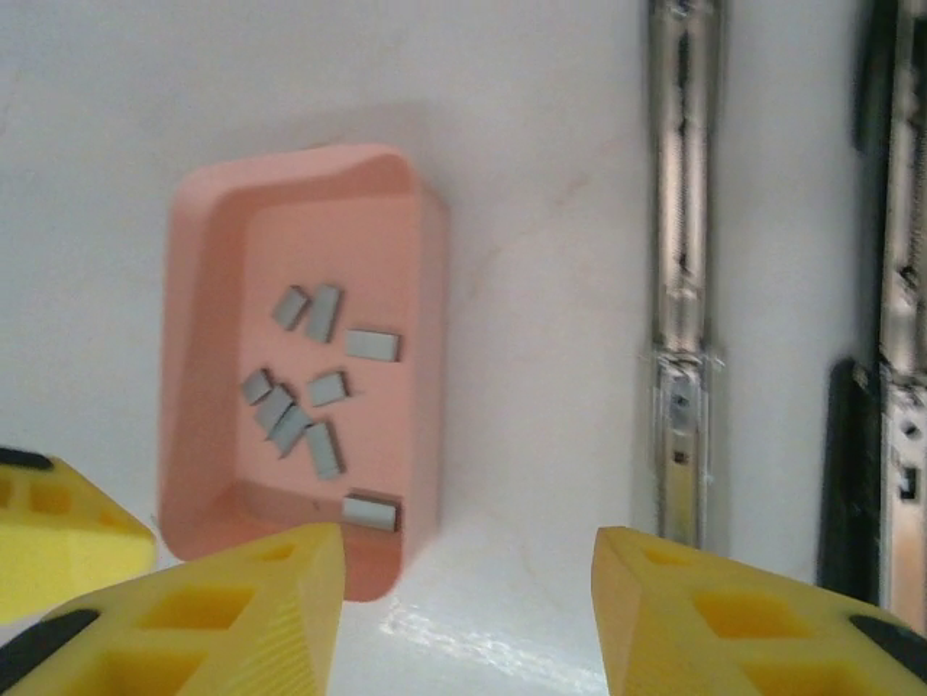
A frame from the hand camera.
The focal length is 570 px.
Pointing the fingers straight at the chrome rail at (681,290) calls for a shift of 7.3 cm right and 0.2 cm up.
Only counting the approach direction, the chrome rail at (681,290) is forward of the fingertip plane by 11.5 cm.
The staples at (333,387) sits 18.6 cm from the gripper's fingertips.
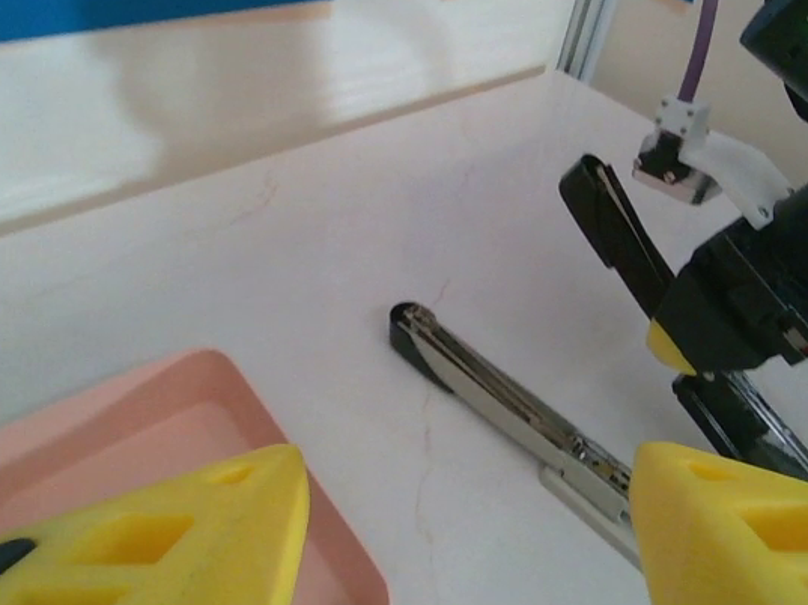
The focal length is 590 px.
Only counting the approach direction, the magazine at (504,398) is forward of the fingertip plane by 21.3 cm.
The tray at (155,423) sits 29.7 cm from the gripper's fingertips.
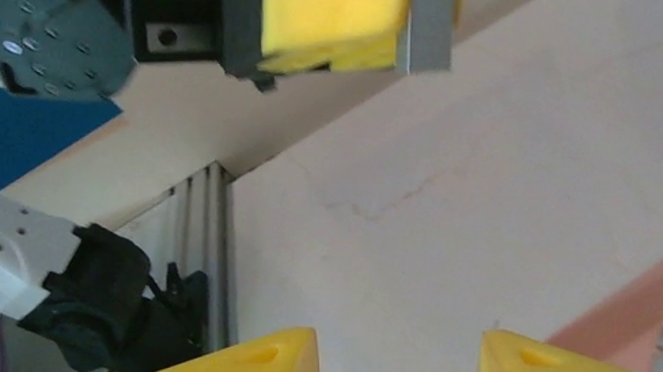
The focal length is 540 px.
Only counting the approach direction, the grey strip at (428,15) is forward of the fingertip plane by 5.4 cm.
